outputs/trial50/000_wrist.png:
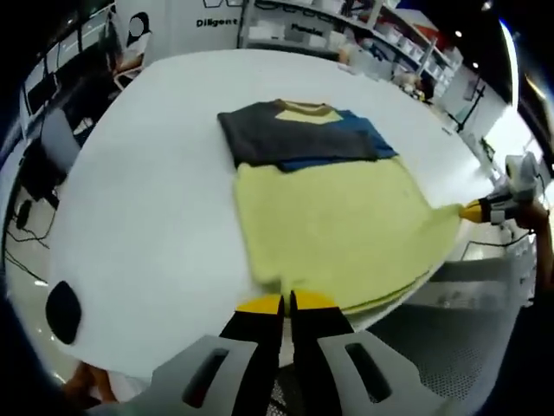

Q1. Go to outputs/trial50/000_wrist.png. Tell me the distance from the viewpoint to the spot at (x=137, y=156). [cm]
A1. approximately 22.6 cm

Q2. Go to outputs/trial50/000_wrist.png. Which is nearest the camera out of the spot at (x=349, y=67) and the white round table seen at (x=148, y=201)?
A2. the white round table seen at (x=148, y=201)

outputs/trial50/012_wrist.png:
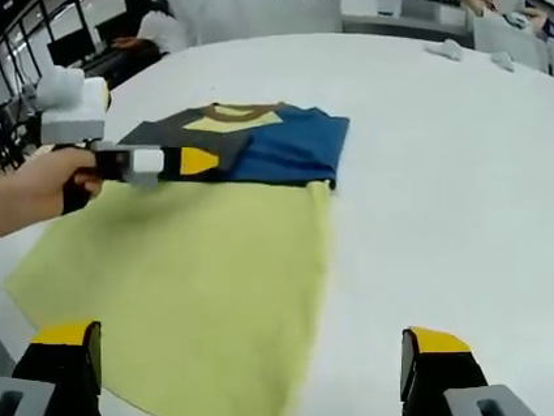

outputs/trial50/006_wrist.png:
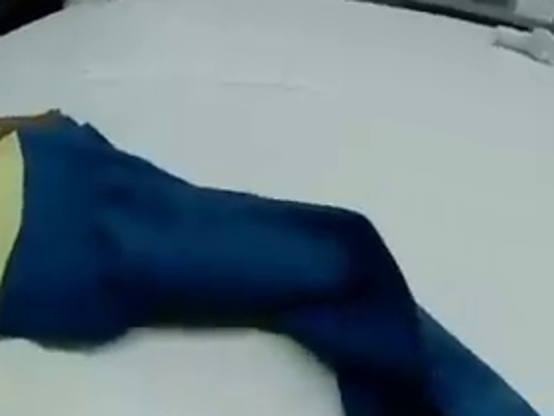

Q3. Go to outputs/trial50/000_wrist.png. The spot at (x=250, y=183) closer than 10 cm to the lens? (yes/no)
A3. no

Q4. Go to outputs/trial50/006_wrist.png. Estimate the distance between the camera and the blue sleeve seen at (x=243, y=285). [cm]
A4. approximately 15.2 cm

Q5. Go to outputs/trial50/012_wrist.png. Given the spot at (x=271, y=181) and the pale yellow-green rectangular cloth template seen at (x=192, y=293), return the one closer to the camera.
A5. the pale yellow-green rectangular cloth template seen at (x=192, y=293)

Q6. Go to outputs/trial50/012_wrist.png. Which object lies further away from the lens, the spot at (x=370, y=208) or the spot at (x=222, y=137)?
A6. the spot at (x=222, y=137)

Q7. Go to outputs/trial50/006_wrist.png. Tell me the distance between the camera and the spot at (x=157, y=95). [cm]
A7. approximately 34.6 cm

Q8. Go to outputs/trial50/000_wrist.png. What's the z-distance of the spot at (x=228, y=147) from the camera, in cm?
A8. approximately 26.4 cm

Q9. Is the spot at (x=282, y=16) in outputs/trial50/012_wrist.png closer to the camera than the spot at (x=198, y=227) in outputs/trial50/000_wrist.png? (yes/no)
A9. no

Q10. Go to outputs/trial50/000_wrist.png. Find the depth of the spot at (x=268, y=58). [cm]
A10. approximately 61.7 cm

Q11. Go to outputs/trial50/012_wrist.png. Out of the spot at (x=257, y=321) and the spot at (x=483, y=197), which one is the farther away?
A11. the spot at (x=483, y=197)

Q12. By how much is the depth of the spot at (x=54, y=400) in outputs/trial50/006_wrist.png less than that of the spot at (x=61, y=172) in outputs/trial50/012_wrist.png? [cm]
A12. 5.5 cm

